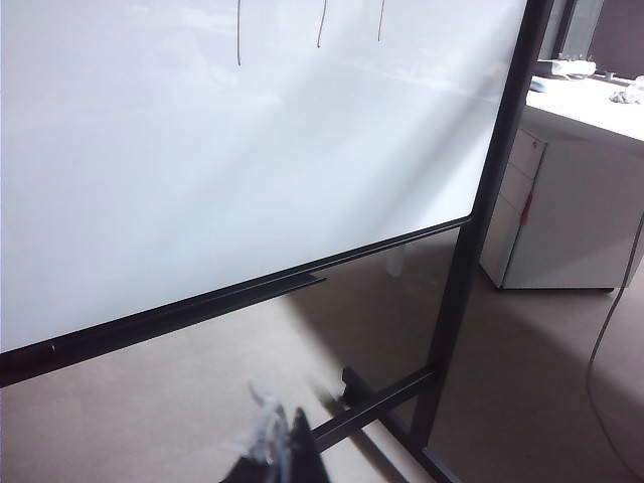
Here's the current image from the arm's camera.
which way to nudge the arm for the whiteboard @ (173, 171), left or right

Left

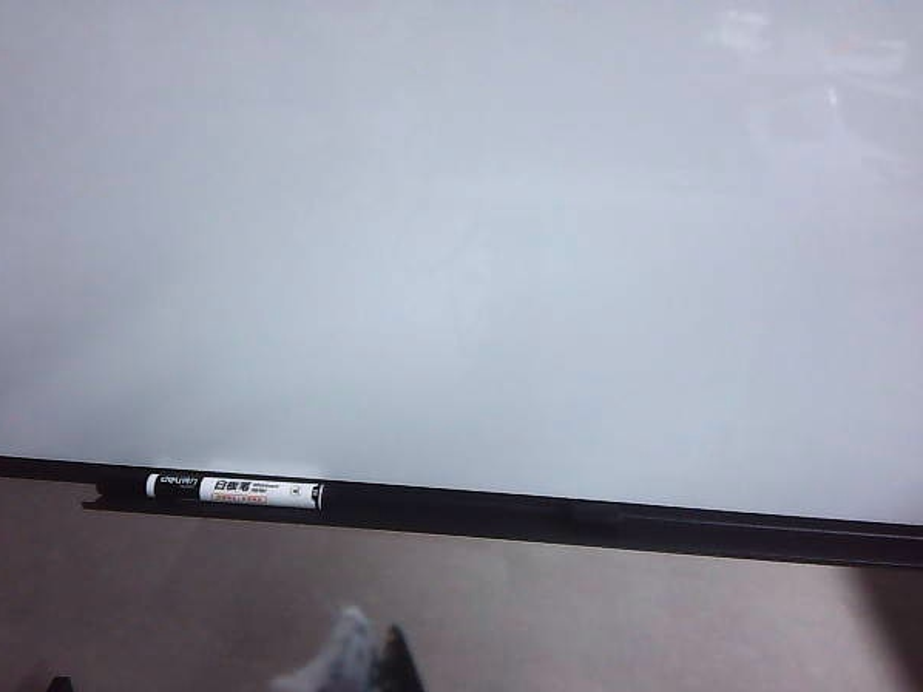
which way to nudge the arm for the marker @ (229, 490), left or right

Left

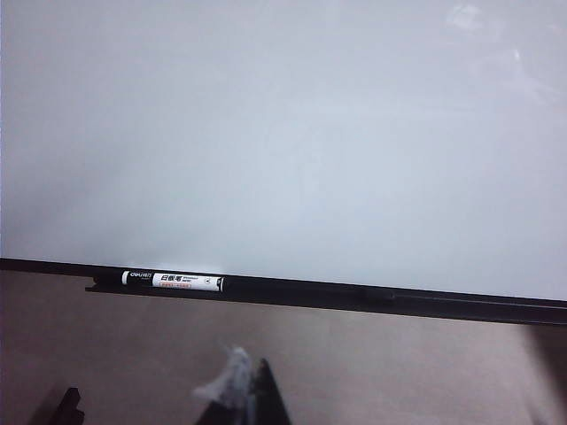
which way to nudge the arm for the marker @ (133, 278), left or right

Left

